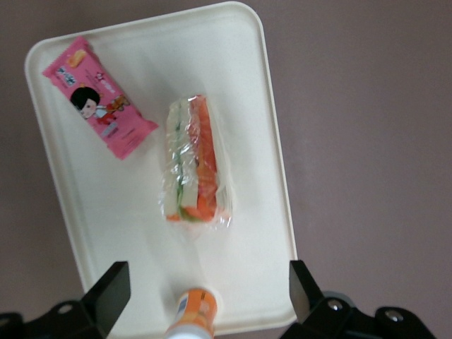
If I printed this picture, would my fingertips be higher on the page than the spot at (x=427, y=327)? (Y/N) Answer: Y
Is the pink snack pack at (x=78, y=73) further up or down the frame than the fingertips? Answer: up
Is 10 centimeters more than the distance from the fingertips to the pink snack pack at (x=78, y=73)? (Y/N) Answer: N
